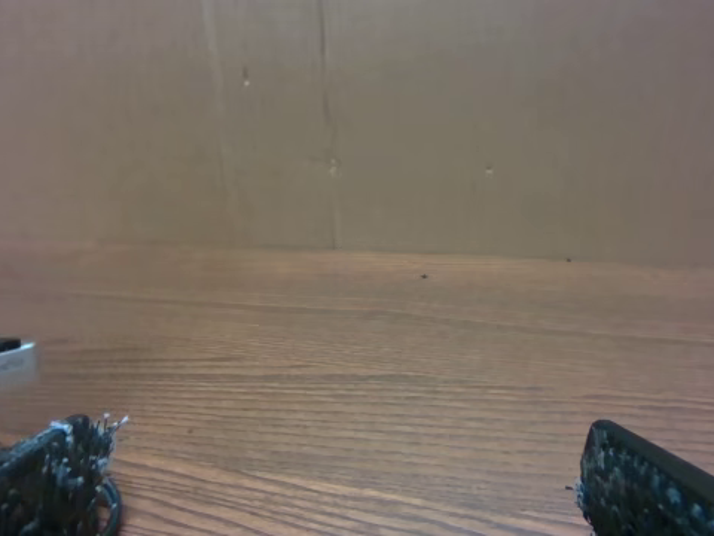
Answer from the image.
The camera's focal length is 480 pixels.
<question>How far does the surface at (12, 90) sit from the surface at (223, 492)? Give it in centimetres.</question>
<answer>65.7 cm</answer>
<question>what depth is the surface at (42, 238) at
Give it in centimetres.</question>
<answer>75.2 cm</answer>
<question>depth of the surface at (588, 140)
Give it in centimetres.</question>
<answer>53.8 cm</answer>
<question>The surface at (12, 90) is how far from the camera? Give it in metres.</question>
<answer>0.658 m</answer>
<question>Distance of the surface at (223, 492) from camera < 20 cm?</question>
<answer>no</answer>
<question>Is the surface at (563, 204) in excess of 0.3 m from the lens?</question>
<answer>yes</answer>
